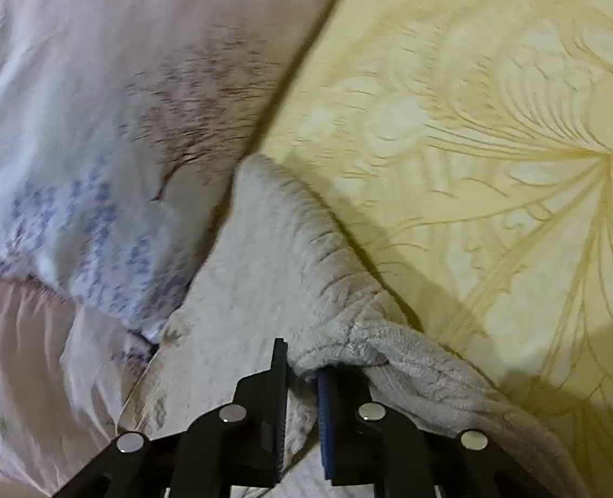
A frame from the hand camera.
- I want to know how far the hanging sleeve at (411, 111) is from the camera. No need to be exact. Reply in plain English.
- This photo doesn't show any hanging sleeve.
- Find a floral pillow. Give the pixel, then the depth in inches.
- (86, 131), 7 inches
- Is the yellow bedspread at (520, 131) nearer the camera than pixel (401, 282), or is it the reverse? Reply in plain English.
- Looks like the yellow bedspread at (520, 131).
- Judging by depth only, is pixel (301, 226) nearer to the viewer than pixel (384, 442)? Return a boolean.
- False
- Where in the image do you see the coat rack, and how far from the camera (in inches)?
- I'd need a view that shows the coat rack, and this one doesn't.
